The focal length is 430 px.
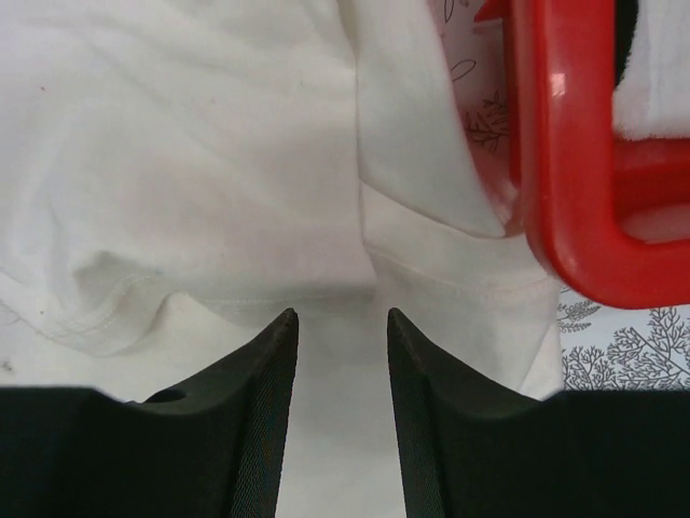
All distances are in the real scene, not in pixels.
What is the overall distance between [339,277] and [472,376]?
0.079m

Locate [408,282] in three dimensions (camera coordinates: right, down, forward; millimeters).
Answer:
(24, 7, 161)

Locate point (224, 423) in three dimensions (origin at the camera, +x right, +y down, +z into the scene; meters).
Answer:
(-0.017, 0.023, 0.060)

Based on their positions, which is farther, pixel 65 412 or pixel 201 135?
pixel 201 135

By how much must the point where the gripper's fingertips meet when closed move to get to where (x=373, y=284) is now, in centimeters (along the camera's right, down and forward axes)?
(1.2, -1.1, 1.4)

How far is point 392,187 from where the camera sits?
14.9 cm

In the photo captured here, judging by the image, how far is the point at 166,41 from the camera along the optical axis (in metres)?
0.141

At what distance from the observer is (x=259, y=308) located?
17.0 centimetres

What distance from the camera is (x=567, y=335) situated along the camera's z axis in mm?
170

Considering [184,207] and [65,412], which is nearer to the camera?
[65,412]

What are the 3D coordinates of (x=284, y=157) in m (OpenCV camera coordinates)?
(-0.022, -0.039, 0.153)

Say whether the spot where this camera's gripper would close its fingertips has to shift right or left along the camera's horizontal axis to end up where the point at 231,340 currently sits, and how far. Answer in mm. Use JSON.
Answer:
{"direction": "left", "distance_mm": 47}

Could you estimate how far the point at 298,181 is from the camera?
0.508 ft

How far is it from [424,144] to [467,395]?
3.40 inches

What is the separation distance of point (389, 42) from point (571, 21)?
6.5cm

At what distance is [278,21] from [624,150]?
125 millimetres

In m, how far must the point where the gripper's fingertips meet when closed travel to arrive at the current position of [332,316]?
0.025

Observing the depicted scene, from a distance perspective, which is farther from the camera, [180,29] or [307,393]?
[307,393]

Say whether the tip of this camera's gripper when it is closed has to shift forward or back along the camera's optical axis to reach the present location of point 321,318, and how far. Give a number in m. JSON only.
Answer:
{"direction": "forward", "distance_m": 0.025}

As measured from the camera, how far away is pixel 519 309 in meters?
0.155

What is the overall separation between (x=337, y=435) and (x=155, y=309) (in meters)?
0.096

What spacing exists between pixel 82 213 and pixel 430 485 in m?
0.138

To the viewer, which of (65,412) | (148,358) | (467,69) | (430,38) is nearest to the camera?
(65,412)

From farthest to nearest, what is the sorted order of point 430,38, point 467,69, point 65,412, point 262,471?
1. point 467,69
2. point 430,38
3. point 262,471
4. point 65,412

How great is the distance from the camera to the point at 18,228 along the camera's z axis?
0.147 metres

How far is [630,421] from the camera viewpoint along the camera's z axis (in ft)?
0.107

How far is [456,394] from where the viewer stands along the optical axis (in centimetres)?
7.6
